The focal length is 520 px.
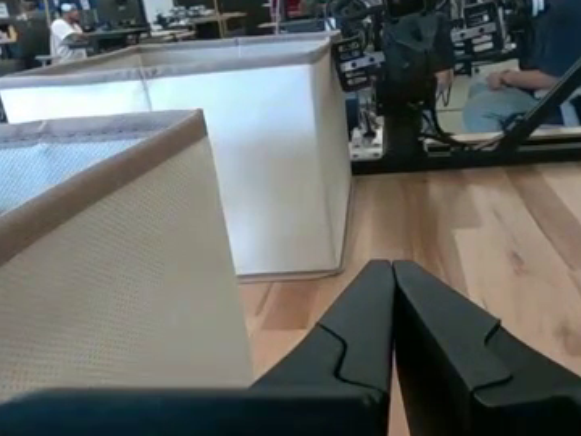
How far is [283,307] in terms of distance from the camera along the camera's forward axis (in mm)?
465

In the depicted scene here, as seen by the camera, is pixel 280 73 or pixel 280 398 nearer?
pixel 280 398

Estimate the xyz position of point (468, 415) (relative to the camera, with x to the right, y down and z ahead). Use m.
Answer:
(0.020, 0.023, 0.059)

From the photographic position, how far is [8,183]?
234mm

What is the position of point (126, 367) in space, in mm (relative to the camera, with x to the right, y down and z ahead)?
(-46, 42, 156)

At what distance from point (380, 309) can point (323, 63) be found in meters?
0.428

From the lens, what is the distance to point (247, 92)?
43.4 cm

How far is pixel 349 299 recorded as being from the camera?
83mm

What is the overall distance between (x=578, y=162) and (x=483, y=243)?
28.8 centimetres

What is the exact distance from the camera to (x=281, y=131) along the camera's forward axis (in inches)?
17.60

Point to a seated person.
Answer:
(560, 12)

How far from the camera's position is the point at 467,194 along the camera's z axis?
639 mm

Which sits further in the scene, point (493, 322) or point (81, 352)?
point (81, 352)

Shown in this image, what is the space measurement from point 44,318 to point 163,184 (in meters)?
0.068

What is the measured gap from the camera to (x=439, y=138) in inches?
29.06

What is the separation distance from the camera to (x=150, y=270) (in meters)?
0.175

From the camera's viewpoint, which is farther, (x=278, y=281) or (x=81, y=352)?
(x=278, y=281)

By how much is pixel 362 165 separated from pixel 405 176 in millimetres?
67
